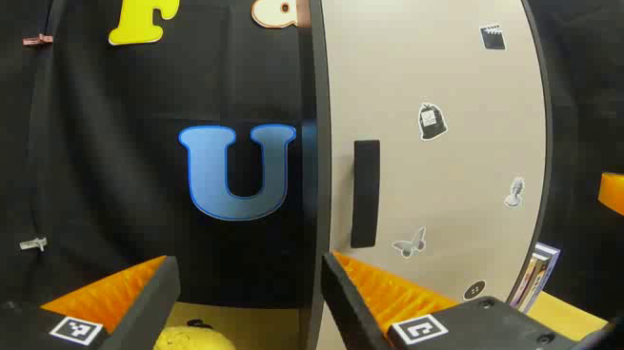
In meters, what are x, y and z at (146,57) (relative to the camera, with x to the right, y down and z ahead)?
(-0.482, -0.382, 0.733)

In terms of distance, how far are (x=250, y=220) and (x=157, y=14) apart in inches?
30.59

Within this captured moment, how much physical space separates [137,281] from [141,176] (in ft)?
2.511

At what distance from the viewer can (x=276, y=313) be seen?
85.4 cm

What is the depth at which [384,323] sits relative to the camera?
0.291 ft

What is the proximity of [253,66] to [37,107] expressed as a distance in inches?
27.25

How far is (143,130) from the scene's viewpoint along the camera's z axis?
0.752 meters

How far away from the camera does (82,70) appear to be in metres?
0.664

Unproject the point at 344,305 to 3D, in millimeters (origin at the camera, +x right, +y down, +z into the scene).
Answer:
(15, 59, 110)

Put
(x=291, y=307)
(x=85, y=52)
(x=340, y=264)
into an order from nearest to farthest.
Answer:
(x=340, y=264)
(x=85, y=52)
(x=291, y=307)

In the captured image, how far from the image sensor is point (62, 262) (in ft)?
2.195

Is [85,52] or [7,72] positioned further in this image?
[85,52]

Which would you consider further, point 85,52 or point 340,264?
point 85,52

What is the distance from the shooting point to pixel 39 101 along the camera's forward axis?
2.003 feet

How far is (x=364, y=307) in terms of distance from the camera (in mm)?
100

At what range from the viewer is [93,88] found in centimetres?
68.7

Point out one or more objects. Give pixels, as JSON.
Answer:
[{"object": "black vertical handle", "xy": [365, 192]}]

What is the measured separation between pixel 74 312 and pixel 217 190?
76.3 cm
